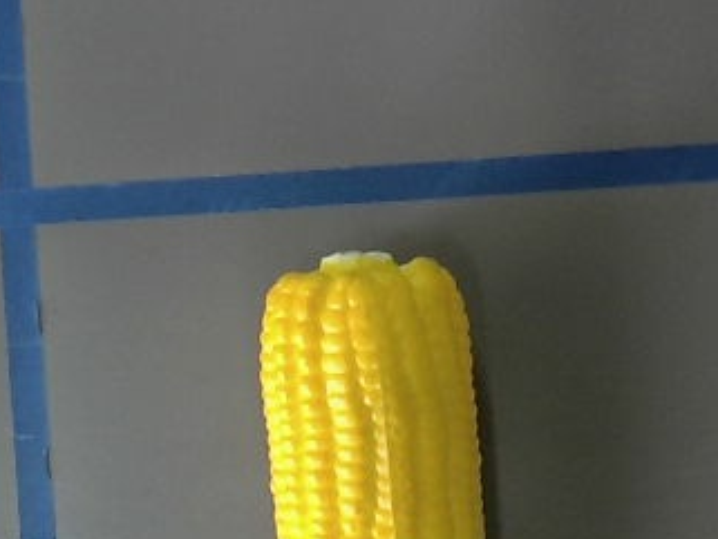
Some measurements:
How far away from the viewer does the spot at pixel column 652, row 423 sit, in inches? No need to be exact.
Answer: The camera is 11 in from the spot at pixel column 652, row 423.
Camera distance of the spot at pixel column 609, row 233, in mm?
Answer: Maybe 272 mm.
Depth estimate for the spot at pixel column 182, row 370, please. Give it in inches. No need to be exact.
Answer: 11 in, roughly.
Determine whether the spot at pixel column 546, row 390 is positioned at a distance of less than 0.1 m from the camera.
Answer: Nope.
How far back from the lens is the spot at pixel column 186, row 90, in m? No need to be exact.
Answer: About 0.28 m from the camera.
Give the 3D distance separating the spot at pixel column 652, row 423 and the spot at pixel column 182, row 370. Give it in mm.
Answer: I'd say 125 mm.
